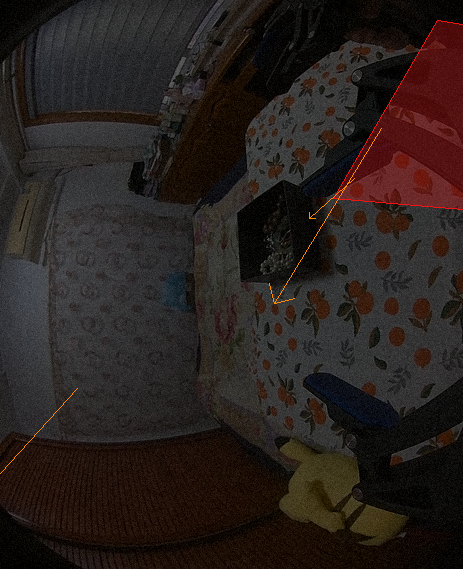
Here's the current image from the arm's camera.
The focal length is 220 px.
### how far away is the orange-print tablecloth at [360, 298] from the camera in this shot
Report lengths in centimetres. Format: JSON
{"answer_cm": 23.9}

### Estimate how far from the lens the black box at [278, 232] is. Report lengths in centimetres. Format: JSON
{"answer_cm": 35.0}

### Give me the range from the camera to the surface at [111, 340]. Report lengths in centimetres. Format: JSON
{"answer_cm": 172.0}

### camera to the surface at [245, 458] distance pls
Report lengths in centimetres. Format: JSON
{"answer_cm": 81.5}

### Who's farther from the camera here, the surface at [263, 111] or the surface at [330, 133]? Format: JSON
{"answer": "surface at [263, 111]"}

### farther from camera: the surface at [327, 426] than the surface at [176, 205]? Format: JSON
{"answer": false}

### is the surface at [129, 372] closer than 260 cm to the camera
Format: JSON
{"answer": true}

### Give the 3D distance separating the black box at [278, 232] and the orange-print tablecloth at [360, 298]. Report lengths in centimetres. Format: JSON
{"answer_cm": 17.3}

